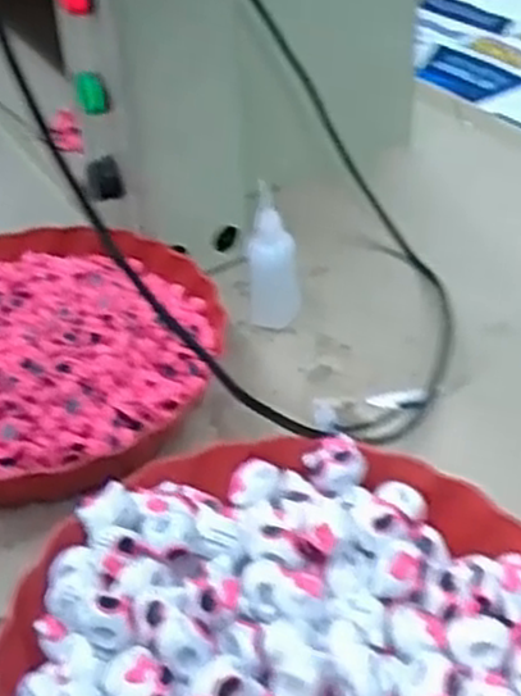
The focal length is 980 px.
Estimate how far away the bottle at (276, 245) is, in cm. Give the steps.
Endpoints: (266, 181), (276, 330)
Actual size ≈ 9.9 cm
Size in pixels = sqrt((276 - 266)^2 + (330 - 181)^2) = 149 px
Distance from the camera = focal length * actual size / size in pixels = 980 * 9.9 / 149 = 65.1 cm
